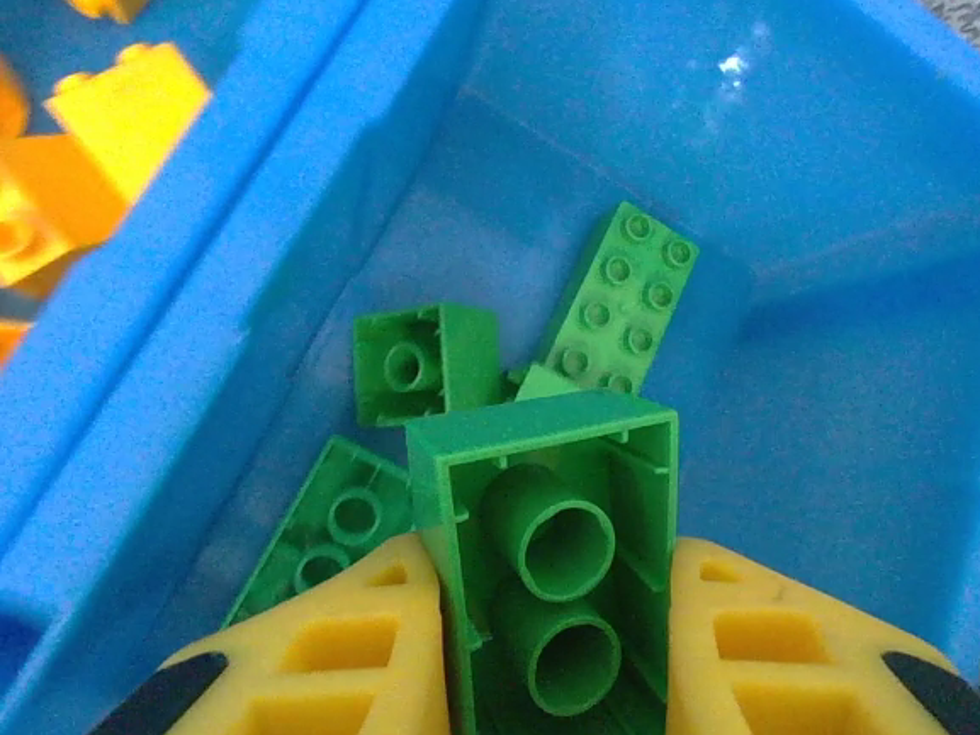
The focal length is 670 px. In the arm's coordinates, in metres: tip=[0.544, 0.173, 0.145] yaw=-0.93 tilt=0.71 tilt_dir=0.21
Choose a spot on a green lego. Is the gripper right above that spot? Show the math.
Green lego: pixel (546, 576)
Where the gripper would land: (553, 581)
Offset right in the picture ≈ -0.004 m
Offset up in the picture ≈ 0.002 m
Picture right, in the arm's axes = (cos(yaw), sin(yaw)) = (cos(-0.93), sin(-0.93)) = (0.598, -0.802)
Picture up, in the arm's axes = (-sin(yaw), cos(yaw)) = (0.802, 0.598)
Move = offset right · picture right + offset up · picture up = -0.004 · (0.598, -0.802) + 0.002 · (0.802, 0.598) = (-0.001, 0.004) m
Target = tip + move = (0.544, 0.173) + (-0.001, 0.004) = (0.543, 0.177) m
Length of the move = √((-0.001)² + 0.004²) = 0.004 m
Lined up (within 0.02 m)? 0.004 < 0.02, so yes
